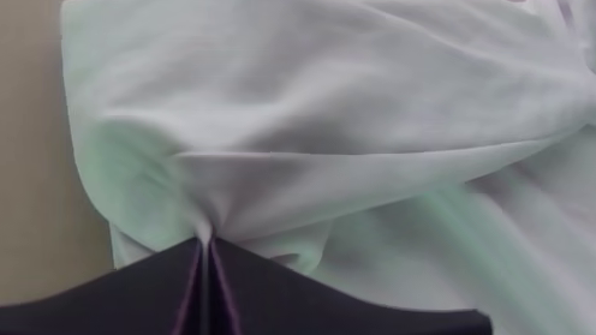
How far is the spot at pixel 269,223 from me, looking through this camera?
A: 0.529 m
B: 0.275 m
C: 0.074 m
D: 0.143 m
D
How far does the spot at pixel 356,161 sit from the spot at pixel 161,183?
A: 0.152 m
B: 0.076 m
B
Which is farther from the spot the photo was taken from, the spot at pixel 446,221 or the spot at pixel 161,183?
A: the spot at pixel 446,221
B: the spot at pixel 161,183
A
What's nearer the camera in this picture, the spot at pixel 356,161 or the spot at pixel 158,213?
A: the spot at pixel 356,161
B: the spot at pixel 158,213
B
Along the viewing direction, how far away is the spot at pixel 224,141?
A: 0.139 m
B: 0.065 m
A
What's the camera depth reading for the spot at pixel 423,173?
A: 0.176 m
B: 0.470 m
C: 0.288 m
A
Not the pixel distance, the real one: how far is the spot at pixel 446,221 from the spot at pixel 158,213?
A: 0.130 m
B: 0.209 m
A
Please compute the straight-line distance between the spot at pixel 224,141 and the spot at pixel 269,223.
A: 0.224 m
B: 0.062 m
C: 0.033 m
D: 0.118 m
C
